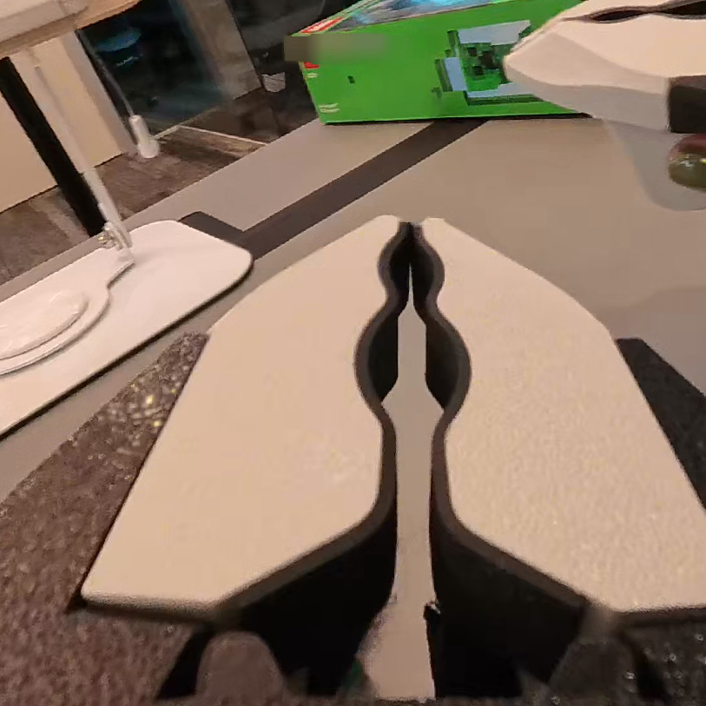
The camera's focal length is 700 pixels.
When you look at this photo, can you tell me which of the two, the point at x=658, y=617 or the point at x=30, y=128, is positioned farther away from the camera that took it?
the point at x=30, y=128
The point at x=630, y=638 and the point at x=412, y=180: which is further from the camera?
the point at x=412, y=180
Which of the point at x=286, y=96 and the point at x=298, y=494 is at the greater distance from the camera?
the point at x=286, y=96
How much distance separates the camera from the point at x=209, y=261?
~426 mm
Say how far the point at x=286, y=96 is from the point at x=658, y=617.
~3442 mm
